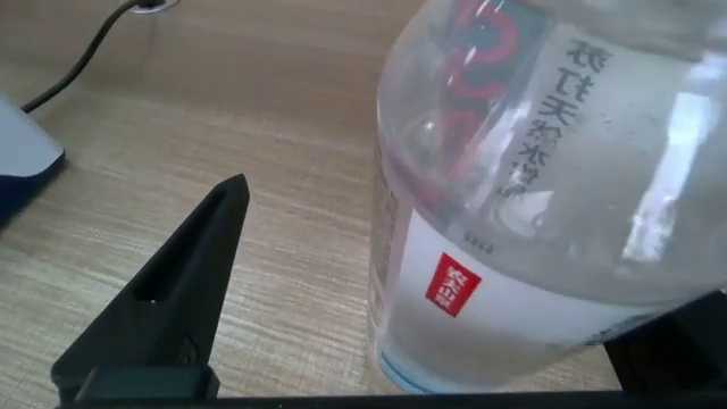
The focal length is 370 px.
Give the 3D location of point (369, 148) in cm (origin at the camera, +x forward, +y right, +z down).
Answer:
(24.6, 0.6, -3.6)

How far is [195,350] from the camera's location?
0.084m

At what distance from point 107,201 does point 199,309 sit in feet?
0.594

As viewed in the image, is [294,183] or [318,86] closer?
[294,183]

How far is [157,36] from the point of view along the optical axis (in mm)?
322

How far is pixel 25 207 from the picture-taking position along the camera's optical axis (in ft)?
0.724

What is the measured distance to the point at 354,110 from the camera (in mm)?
267

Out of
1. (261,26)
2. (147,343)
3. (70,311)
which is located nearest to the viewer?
(147,343)

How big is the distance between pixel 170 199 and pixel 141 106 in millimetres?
95

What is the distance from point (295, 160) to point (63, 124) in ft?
0.555

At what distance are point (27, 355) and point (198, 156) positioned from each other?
13.2 centimetres

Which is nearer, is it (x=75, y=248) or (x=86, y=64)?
(x=75, y=248)

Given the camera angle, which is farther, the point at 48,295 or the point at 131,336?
the point at 48,295

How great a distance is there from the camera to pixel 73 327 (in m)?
0.181

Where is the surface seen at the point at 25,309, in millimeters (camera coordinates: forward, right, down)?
(186, -167, 53)

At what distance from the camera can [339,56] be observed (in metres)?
0.304

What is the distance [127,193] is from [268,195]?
0.086m

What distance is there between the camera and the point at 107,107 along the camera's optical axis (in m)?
0.270

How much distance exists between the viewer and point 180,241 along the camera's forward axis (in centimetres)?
8.9

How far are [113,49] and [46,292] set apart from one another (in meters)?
0.219

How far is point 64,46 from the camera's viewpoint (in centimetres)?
31.6

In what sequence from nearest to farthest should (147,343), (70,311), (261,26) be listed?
(147,343) < (70,311) < (261,26)

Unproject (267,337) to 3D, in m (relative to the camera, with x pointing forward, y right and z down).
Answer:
(0.178, -0.044, 0.064)
